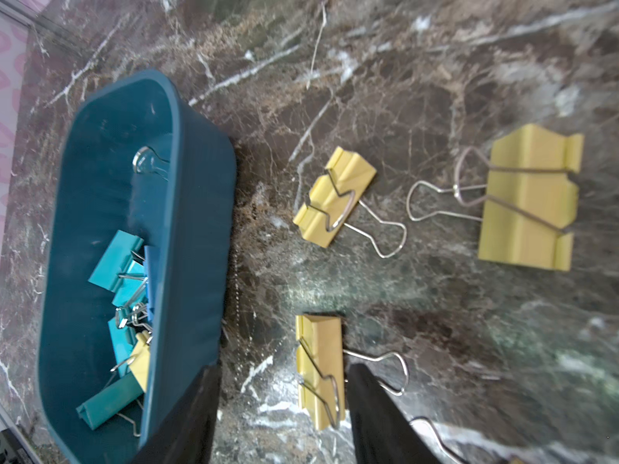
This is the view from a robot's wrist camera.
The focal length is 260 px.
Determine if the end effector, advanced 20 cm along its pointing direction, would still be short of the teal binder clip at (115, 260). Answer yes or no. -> No.
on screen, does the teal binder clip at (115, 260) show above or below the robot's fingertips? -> Above.
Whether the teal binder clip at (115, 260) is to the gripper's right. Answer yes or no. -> No.
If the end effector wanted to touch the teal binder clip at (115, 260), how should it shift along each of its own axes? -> Left by 15.3 cm, down by 4.0 cm and forward by 14.1 cm.
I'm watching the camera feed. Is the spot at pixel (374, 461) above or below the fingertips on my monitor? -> Below.
